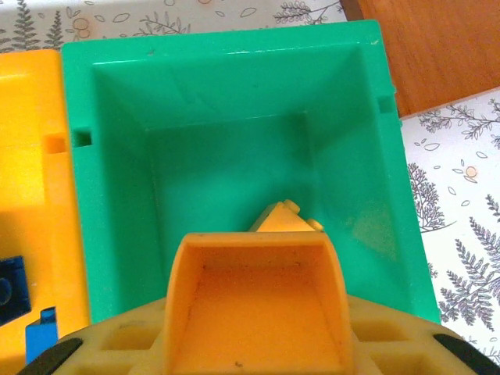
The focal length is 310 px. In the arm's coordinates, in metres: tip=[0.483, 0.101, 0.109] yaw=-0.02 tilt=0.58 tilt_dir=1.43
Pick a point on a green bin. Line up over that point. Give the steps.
Green bin: at (226, 86)
Where the gripper would land: (256, 303)
Error right in the image ≈ -0.009 m
Error up in the image ≈ 0.088 m
Image right, in the arm's axes = (cos(yaw), sin(yaw)) = (cos(-0.02), sin(-0.02)) = (1.000, -0.020)
Image up, in the arm's axes = (-sin(yaw), cos(yaw)) = (0.020, 1.000)
Move = error right · image right + error up · image up = -0.009 · (1.000, -0.020) + 0.088 · (0.020, 1.000) = (-0.007, 0.088) m
Target = tip + move = (0.483, 0.101) + (-0.007, 0.088) = (0.476, 0.189) m
Length of the move = √((-0.007)² + 0.088²) = 0.088 m
Lined up before the move (within 0.02 m)? 0.088 ≥ 0.02, so no
